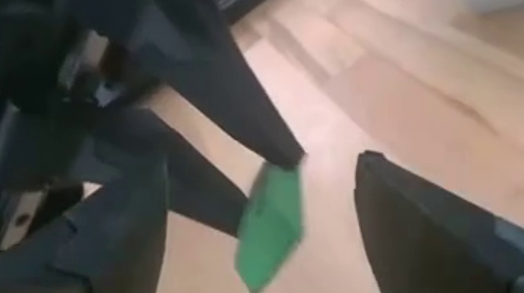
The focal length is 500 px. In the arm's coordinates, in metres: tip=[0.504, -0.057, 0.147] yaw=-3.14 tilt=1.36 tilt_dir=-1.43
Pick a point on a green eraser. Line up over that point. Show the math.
Green eraser: at (271, 229)
Where the gripper would land: (285, 196)
Gap right in the image ≈ -0.005 m
Gap up in the image ≈ -0.007 m
Image right, in the arm's axes = (cos(yaw), sin(yaw)) = (cos(-3.14), sin(-3.14)) = (-1.000, -0.002)
Image up, in the arm's axes = (-sin(yaw), cos(yaw)) = (0.002, -1.000)
Move = gap right × image right + gap up × image up = -0.005 × (-1.000, -0.002) + (-0.007) × (0.002, -1.000) = (0.005, 0.007) m
Target = tip + move = (0.504, -0.057) + (0.005, 0.007) = (0.509, -0.050) m
Distance to move = √(0.005² + 0.007²) = 0.009 m
Lined up to begin with (within 0.02 m)? 0.009 < 0.02, so yes
